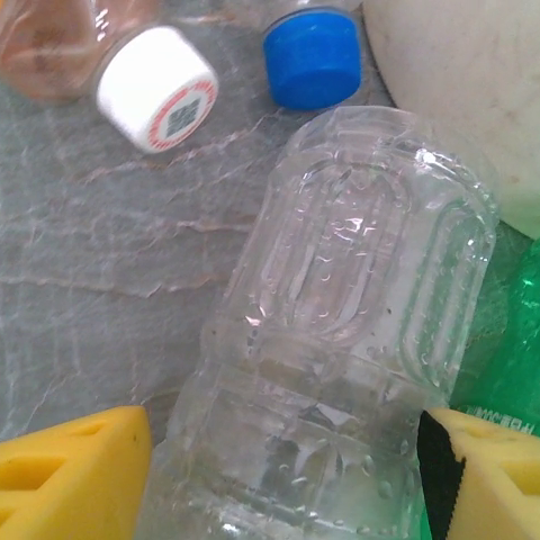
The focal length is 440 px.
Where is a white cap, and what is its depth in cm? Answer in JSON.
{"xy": [158, 88], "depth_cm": 11.2}
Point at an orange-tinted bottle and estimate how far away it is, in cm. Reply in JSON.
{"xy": [48, 34], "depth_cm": 10.9}
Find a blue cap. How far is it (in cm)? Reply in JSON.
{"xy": [313, 59], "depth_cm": 13.1}
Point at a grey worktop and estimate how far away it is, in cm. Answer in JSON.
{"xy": [37, 281], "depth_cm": 13.5}
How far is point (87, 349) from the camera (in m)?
0.133
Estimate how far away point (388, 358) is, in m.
0.114
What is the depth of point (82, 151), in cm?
14.6
